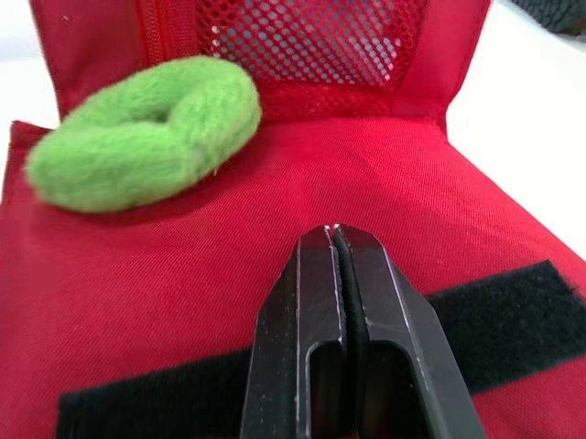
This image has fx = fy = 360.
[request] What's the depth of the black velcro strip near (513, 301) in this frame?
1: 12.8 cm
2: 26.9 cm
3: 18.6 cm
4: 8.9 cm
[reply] 4: 8.9 cm
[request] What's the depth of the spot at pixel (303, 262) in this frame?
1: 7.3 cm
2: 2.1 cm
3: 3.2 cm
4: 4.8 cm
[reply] 1: 7.3 cm
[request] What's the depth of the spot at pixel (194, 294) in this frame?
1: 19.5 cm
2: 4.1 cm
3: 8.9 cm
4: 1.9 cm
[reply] 3: 8.9 cm
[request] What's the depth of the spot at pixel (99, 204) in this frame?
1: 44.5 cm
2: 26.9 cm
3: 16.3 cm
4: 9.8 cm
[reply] 4: 9.8 cm
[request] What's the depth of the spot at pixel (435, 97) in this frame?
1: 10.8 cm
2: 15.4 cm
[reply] 2: 15.4 cm
